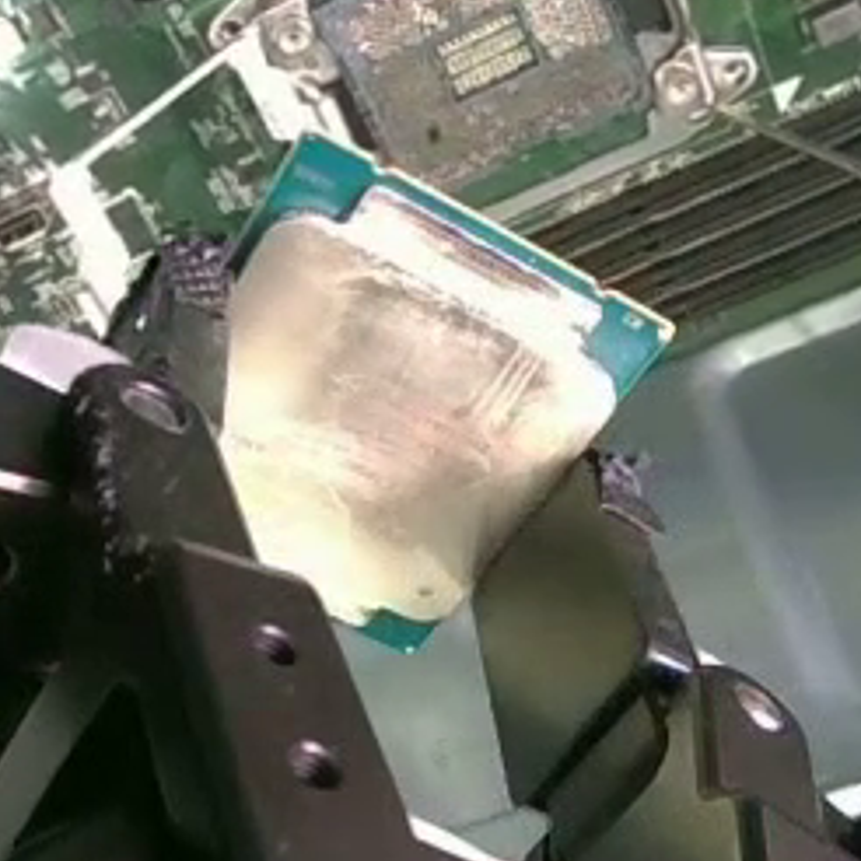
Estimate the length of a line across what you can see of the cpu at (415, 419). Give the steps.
Actual span ~ 4.0 cm
Edges: (226, 313), (540, 490)
Apparent span = sqrt((540 - 226)**2 + (490 - 313)**2) = 360 px
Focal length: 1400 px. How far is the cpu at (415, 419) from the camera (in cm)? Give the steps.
Depth = focal length * actual span / apparent span = 1400 * 4.0 / 360 = 15.6 cm
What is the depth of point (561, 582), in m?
0.14
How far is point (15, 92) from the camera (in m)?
0.31
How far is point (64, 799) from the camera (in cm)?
9.3
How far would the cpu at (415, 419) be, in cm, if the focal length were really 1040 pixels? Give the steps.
Depth = focal length * actual span / apparent span = 1040 * 4.0 / 360 = 11.6 cm
